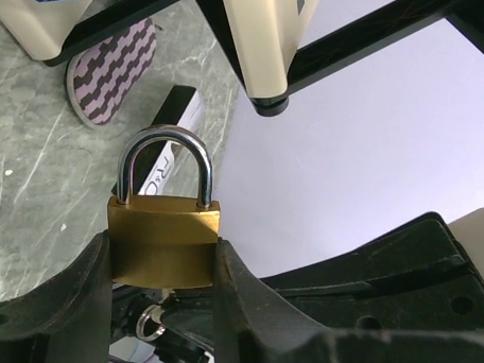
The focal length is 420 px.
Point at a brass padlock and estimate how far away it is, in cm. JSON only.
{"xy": [161, 236], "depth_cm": 13.7}
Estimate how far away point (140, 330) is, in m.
0.596
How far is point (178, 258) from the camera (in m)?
0.140
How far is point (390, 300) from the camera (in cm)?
16.0
